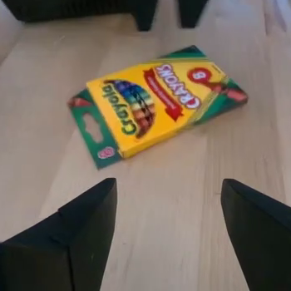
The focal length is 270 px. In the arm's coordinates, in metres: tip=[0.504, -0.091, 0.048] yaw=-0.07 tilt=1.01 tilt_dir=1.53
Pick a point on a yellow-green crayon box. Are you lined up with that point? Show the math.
Yellow-green crayon box: at (154, 96)
Where the gripper would land if it went straight down: (166, 233)
Error right in the image ≈ -0.005 m
Error up in the image ≈ 0.094 m
Image right, in the arm's axes = (cos(yaw), sin(yaw)) = (cos(-0.07), sin(-0.07)) = (0.998, -0.070)
Image up, in the arm's axes = (-sin(yaw), cos(yaw)) = (0.070, 0.998)
Move = error right × image right + error up × image up = -0.005 × (0.998, -0.070) + 0.094 × (0.070, 0.998) = (0.002, 0.094) m
Goal = tip + move = (0.504, -0.091) + (0.002, 0.094) = (0.506, 0.003) m
Distance to move = √(0.002² + 0.094²) = 0.094 m
Lined up (within 0.02 m)? 0.094 ≥ 0.02, so no
